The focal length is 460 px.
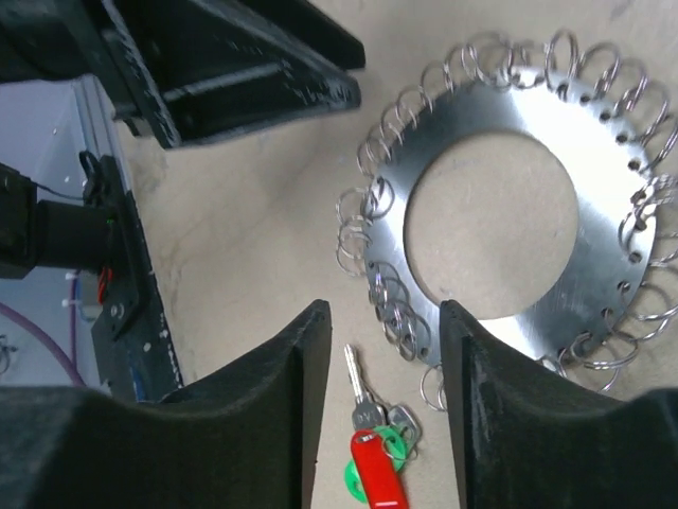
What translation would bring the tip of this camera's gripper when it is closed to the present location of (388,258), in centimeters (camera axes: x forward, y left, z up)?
(9.2, -1.1, 1.6)

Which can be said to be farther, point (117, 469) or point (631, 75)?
point (631, 75)

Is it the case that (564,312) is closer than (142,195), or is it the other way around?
(564,312)

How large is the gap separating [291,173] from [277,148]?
27 millimetres

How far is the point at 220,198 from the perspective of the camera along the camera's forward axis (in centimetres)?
36.7

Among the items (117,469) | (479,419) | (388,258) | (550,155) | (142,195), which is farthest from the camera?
(142,195)

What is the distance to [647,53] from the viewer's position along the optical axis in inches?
6.37

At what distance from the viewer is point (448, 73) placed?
22.6cm

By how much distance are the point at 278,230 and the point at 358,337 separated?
0.10 m

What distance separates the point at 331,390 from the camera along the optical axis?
0.855 ft

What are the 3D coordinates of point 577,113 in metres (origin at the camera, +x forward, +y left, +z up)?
(0.178, -0.097, 0.057)

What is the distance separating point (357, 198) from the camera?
0.859ft

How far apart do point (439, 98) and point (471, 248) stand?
0.260 feet

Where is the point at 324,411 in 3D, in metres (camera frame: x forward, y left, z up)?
(0.262, 0.007, -0.089)

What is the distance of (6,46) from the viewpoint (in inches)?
8.00

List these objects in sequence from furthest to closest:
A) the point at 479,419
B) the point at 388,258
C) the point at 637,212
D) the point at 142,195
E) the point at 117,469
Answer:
the point at 142,195, the point at 388,258, the point at 637,212, the point at 479,419, the point at 117,469

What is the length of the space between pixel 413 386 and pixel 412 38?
183 millimetres

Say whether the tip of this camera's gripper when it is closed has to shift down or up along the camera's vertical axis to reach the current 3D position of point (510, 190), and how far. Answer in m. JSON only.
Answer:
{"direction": "up", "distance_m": 0.046}

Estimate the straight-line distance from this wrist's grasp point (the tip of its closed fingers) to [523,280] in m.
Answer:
0.07

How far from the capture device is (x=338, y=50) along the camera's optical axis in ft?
0.76

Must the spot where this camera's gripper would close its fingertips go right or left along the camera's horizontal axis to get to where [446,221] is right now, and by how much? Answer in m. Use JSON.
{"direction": "right", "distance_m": 0.037}

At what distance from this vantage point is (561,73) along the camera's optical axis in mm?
185

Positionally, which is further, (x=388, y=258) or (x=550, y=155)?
(x=388, y=258)

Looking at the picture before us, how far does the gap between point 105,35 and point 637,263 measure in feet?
0.69

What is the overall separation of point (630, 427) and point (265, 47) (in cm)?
18.5

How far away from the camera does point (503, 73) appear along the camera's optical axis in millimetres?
204

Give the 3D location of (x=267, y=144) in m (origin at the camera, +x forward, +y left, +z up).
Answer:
(0.332, 0.049, 0.077)
